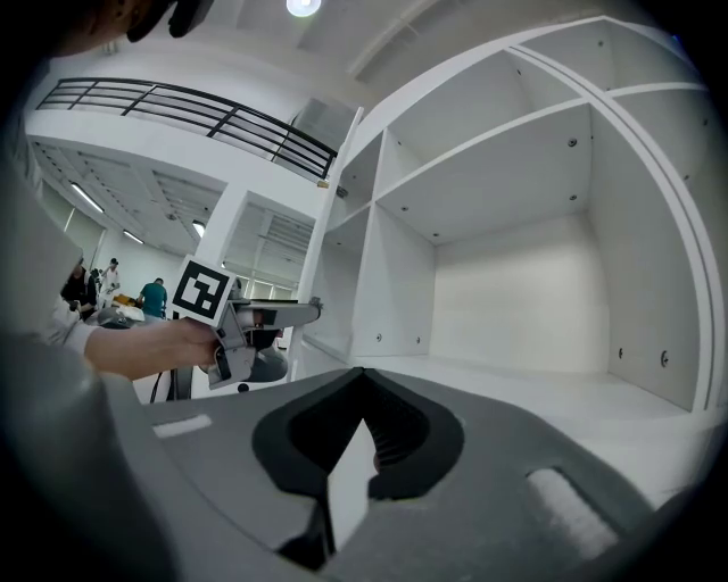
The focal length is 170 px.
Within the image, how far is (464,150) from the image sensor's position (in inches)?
7.25

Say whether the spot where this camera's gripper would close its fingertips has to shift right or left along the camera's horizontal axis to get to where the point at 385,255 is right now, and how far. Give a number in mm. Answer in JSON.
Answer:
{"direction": "right", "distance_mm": 46}

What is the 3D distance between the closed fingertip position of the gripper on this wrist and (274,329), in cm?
16.8

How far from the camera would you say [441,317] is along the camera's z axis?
15.79 inches

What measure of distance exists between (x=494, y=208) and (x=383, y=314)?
30.1cm

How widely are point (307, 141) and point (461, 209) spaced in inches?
100.29

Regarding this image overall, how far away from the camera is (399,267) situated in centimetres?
35.5

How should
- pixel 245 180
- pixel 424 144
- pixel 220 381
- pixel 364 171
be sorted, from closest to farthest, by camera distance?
pixel 220 381 → pixel 424 144 → pixel 364 171 → pixel 245 180

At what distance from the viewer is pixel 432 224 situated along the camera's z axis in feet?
1.209

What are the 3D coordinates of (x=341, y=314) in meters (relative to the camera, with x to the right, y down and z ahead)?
(-0.080, 0.087, 0.576)

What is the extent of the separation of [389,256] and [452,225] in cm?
17.1

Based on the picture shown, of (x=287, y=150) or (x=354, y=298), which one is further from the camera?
(x=287, y=150)

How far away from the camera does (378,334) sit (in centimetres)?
30.5

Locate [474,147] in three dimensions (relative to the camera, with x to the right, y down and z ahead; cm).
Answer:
(15.1, -19.5, 17.4)

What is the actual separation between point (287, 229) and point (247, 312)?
2.374 meters

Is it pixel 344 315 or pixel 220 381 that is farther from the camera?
pixel 344 315

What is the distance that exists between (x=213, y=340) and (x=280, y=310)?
96 millimetres

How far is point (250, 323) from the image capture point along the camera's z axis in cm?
20.1

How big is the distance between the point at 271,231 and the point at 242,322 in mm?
2595

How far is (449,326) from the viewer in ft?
1.247

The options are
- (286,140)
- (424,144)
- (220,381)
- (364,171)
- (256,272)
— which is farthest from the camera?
(256,272)

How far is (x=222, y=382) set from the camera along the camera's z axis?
0.171m

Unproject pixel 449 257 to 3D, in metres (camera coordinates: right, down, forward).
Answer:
(0.220, -0.081, 0.419)

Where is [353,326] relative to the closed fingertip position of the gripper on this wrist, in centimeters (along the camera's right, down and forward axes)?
(-1.3, 1.0, 17.3)

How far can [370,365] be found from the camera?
0.800 feet

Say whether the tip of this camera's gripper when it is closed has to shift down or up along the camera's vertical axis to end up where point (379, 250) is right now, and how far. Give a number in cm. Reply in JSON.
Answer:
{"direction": "up", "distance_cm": 12.6}

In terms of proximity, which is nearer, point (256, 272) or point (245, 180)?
point (245, 180)
